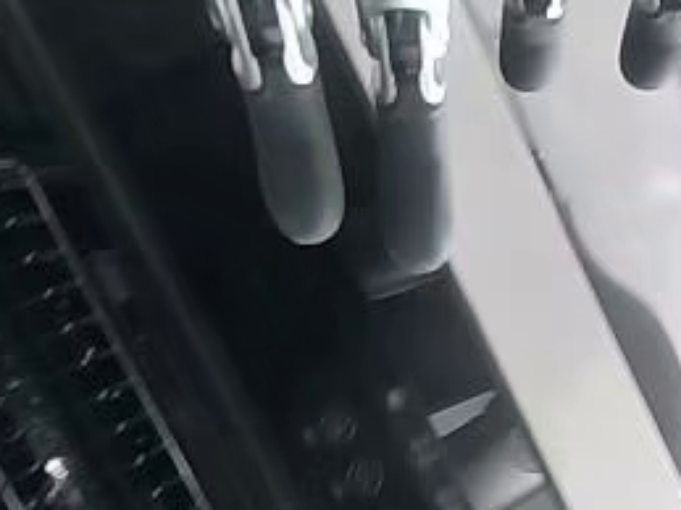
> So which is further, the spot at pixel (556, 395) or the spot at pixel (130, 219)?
spot at pixel (130, 219)
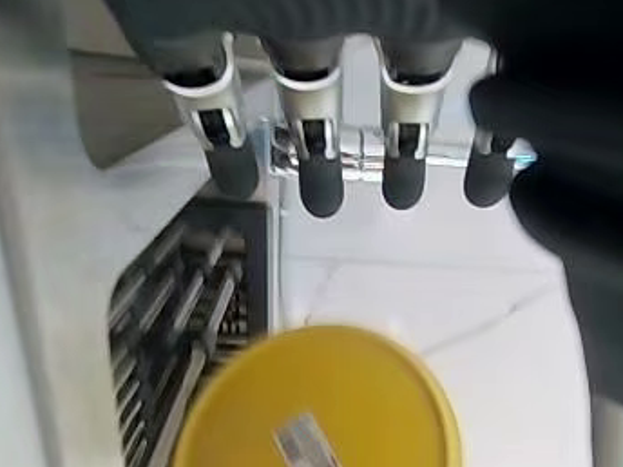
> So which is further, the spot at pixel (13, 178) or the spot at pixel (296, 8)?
spot at pixel (13, 178)
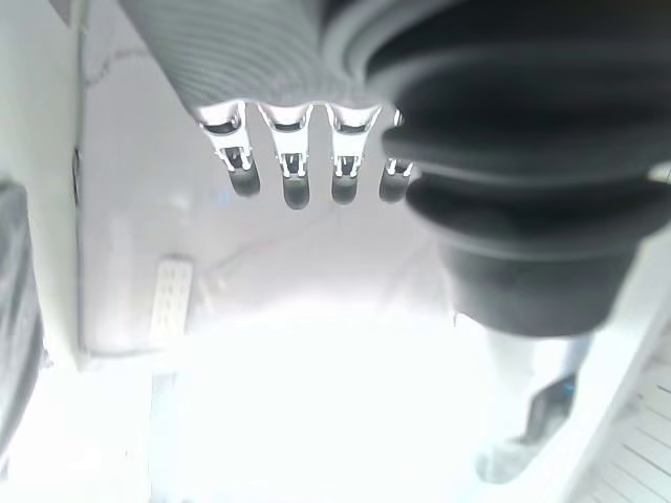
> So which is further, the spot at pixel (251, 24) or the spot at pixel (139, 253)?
spot at pixel (139, 253)
